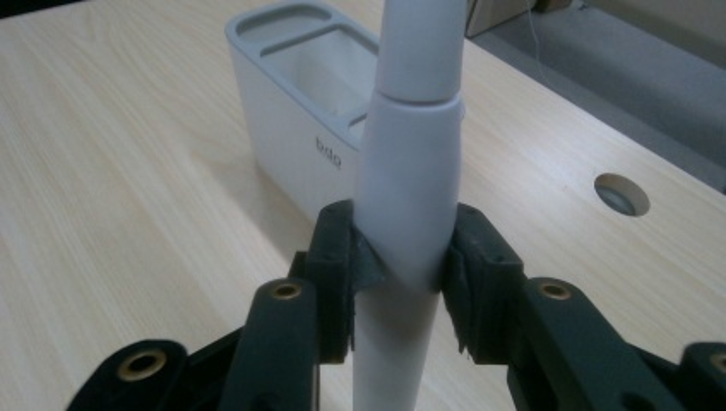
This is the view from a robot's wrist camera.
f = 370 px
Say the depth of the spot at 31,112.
The z-distance from the camera to the spot at 31,112 is 316 millimetres.
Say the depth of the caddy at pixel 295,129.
The z-distance from the camera to the caddy at pixel 295,129 is 211 millimetres.
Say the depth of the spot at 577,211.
The z-distance from the camera to the spot at 577,211 is 321 millimetres.
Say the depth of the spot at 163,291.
The z-distance from the camera to the spot at 163,291 is 240 millimetres.
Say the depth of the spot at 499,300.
The z-distance from the camera to the spot at 499,300 is 74 millimetres.
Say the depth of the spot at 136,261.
The z-distance from the camera to the spot at 136,261 is 249 millimetres.
